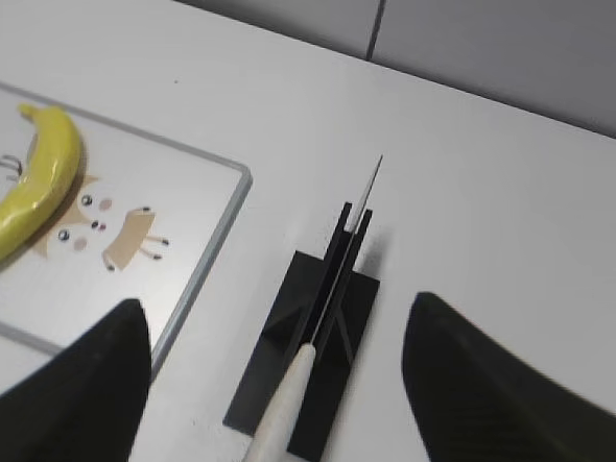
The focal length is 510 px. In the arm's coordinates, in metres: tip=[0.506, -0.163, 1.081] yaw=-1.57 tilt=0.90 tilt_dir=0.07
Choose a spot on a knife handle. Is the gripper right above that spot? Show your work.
Knife handle: at (282, 418)
Where the gripper would land: (306, 445)
Gap right in the picture ≈ -0.010 m
Gap up in the picture ≈ 0.002 m
Picture right, in the arm's axes = (cos(yaw), sin(yaw)) = (cos(-1.57), sin(-1.57)) = (0.001, -1.000)
Picture up, in the arm's axes = (-sin(yaw), cos(yaw)) = (1.000, 0.001)
Move = gap right * picture right + gap up * picture up = -0.010 * (0.001, -1.000) + 0.002 * (1.000, 0.001) = (0.002, 0.010) m
New position = tip + move = (0.506, -0.163) + (0.002, 0.010) = (0.508, -0.153) m
Length of the move = sqrt(0.002^2 + 0.010^2) = 0.010 m
Lined up (within 0.02 m)? 0.010 < 0.02, so yes
